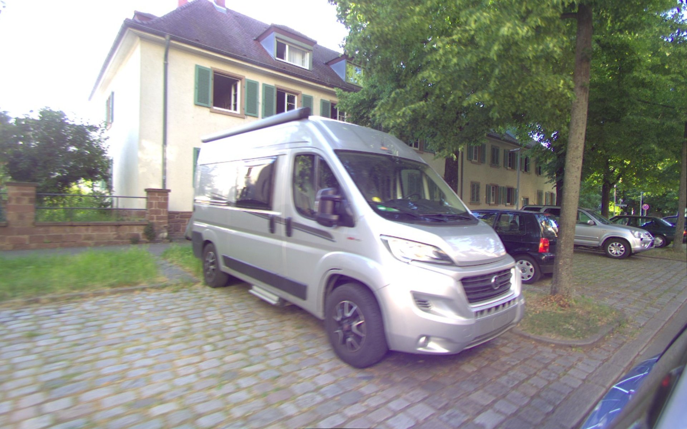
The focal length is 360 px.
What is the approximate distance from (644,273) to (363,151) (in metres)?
8.97

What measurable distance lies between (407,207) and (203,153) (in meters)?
4.26

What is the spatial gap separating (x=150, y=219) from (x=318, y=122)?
27.0 feet

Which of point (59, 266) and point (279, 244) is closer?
point (279, 244)

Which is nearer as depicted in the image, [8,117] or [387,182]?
[387,182]

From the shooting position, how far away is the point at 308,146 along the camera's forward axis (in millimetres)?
3915

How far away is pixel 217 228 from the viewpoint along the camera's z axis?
5686 mm

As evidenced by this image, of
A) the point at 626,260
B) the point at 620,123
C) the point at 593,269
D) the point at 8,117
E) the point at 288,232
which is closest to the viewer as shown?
the point at 288,232

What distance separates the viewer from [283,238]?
4137 millimetres

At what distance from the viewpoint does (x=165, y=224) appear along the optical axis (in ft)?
38.7

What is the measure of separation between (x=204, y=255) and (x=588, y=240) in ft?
41.6

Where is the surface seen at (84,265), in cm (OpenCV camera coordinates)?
(-413, 86, 578)

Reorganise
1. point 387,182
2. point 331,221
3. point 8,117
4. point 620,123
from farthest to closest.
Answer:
point 620,123, point 8,117, point 387,182, point 331,221

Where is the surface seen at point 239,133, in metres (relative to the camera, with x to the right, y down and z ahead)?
(-1.48, -1.11, 5.30)

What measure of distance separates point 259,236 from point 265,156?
99cm

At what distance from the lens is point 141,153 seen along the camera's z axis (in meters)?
11.5

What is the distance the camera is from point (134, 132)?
38.5 feet

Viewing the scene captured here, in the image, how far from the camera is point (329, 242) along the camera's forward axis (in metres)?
3.52

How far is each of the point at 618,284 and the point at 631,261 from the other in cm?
466

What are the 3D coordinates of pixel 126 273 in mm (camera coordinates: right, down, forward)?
(-3337, 956, 5578)

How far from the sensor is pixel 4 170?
10.6 m

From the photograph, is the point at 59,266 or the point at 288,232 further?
the point at 59,266

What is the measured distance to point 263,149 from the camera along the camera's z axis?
4.66 meters
